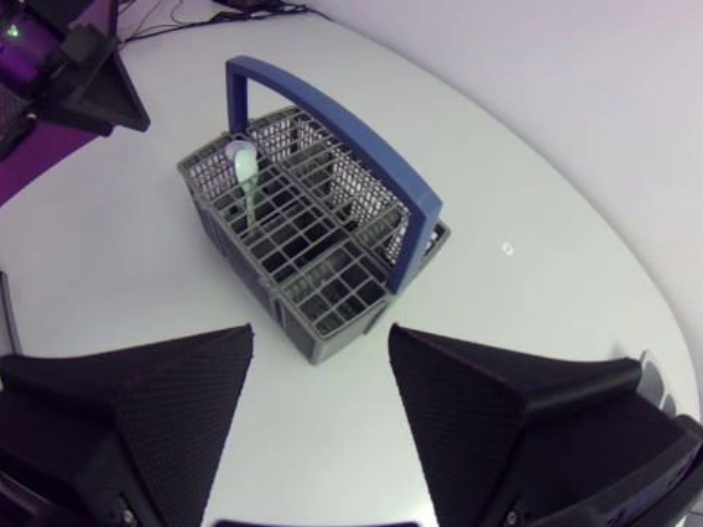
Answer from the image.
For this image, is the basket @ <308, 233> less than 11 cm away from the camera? No.
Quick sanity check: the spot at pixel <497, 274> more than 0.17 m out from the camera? Yes.
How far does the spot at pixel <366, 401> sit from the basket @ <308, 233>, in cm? My estimate is 18.0 cm.
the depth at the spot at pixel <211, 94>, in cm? It's about 50.7 cm away.
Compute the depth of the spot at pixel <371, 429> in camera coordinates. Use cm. Looks like 30.4 cm.
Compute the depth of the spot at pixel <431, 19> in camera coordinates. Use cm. 55.0 cm.
